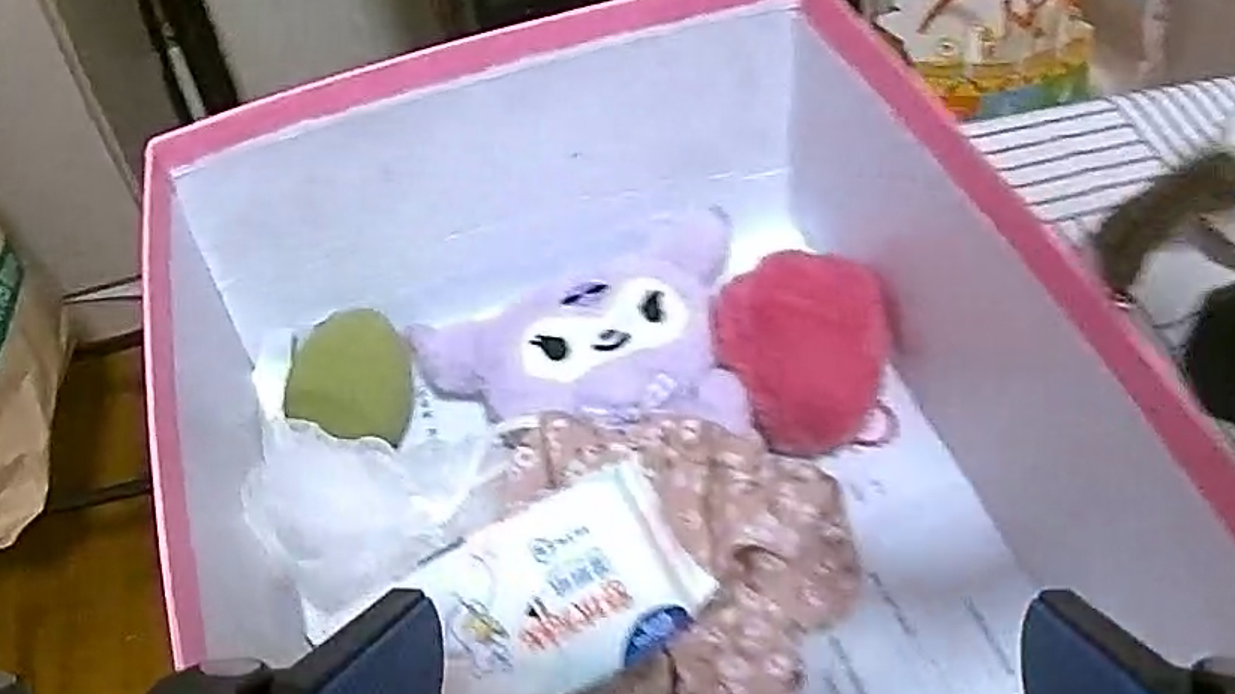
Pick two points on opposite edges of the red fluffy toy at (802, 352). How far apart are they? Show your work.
Physical size ~ 5.0 cm
Edge pixels: (723, 366), (889, 338)
Size in the image = sqrt((889 - 723)**2 + (366 - 338)**2) = 168 px
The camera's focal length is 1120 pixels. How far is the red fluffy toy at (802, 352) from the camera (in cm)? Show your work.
Depth = focal length * physical size / size in the image = 1120 * 5.0 / 168 = 33.3 cm
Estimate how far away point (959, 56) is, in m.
1.20
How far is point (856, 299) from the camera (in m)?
0.33
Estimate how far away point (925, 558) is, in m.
0.31
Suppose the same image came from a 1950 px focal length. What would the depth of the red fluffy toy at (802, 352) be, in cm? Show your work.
Depth = focal length * physical size / size in the image = 1950 * 5.0 / 168 = 58.0 cm
